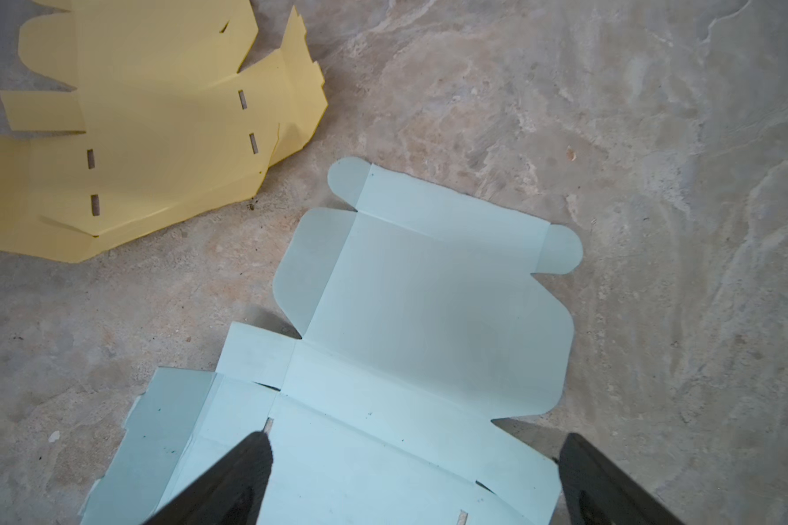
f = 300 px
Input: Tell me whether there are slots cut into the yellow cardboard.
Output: Yes, the yellow cardboard has several small rectangular slots cut into it.
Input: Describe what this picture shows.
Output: Two unfolded cardboard boxes, one yellow and one light blue, lie on a mottled grey-brown stone-like surface, with two dark gripper fingers visible at the bottom edge.
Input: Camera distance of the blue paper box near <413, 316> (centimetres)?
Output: 22.3cm.
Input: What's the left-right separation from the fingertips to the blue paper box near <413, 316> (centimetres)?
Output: Right by 0.6cm.
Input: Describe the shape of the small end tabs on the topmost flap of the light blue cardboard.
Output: The small end tabs have rounded, roughly semicircular outer edges.
